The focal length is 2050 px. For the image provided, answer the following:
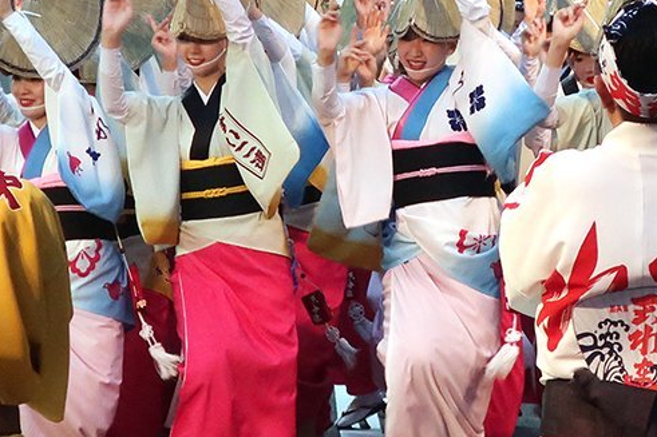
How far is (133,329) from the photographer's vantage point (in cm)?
772

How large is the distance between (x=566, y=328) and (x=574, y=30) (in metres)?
2.72

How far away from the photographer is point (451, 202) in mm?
7569

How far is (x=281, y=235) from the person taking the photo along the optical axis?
24.7 feet

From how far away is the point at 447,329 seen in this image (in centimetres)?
740

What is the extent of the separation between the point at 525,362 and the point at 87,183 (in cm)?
189

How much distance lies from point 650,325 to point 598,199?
0.30 metres

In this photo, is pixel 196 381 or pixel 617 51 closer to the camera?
pixel 617 51

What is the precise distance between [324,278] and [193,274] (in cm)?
177

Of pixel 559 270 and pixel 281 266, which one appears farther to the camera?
pixel 281 266

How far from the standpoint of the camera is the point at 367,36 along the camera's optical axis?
794 centimetres

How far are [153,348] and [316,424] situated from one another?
1.20m

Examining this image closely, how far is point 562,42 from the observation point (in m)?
7.07

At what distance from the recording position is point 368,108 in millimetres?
7688

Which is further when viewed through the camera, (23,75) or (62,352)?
(23,75)

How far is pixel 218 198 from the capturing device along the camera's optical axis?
747 cm

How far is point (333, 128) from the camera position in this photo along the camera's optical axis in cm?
772

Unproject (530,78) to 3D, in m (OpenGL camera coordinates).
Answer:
(0.82, 0.57, -8.29)

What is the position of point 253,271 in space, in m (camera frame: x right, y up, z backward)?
(-0.27, -0.19, -7.42)

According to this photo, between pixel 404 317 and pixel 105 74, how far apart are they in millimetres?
1401

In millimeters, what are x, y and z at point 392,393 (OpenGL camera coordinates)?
(231, -630, -7356)
